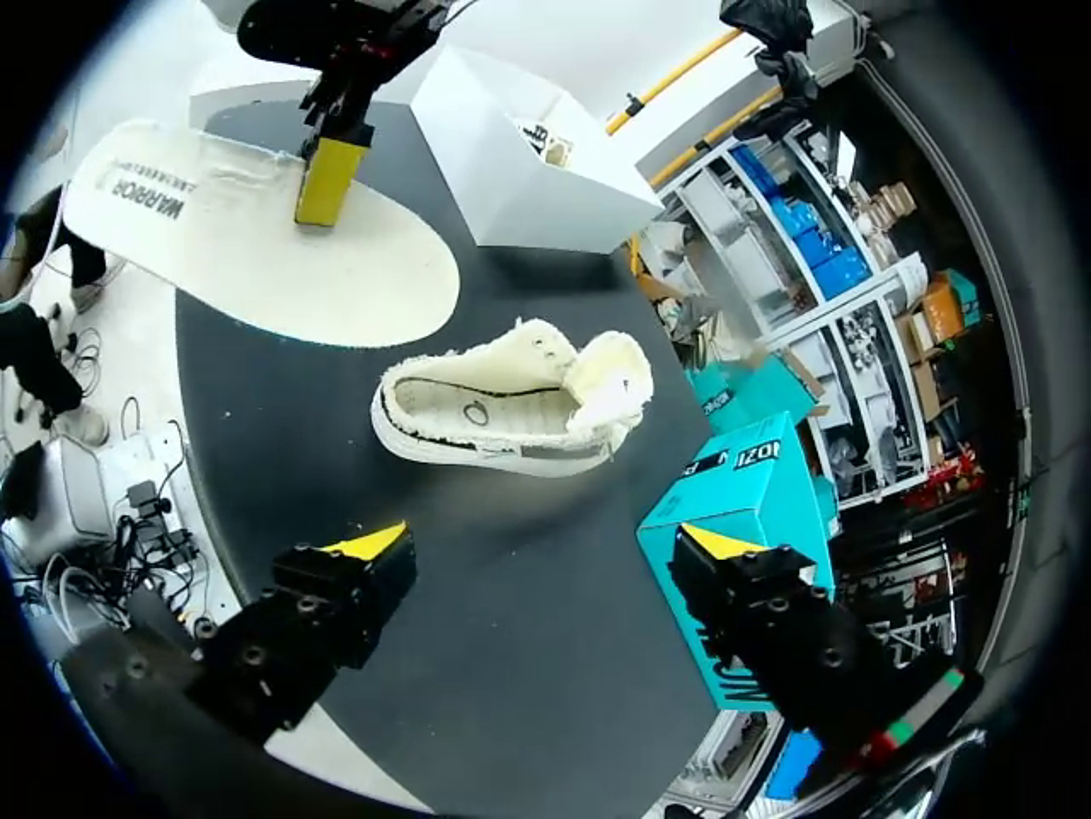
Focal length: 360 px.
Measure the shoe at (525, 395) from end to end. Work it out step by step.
Actual size ≈ 20.0 cm
Edges: (380, 378), (643, 410)
Size in the image = √((643 − 380)² + (410 − 378)²) = 265 px
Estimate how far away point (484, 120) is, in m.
0.336
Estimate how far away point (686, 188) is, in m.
1.853
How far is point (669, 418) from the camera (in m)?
0.534
